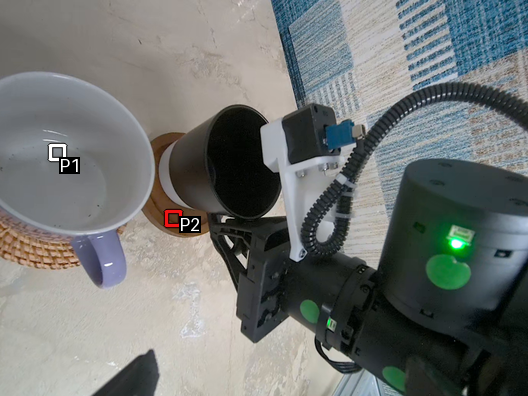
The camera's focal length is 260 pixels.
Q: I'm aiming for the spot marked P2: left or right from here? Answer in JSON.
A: {"estimate": "left"}
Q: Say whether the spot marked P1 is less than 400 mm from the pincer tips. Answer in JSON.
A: {"estimate": true}
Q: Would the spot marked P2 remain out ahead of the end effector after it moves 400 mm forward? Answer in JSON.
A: {"estimate": false}
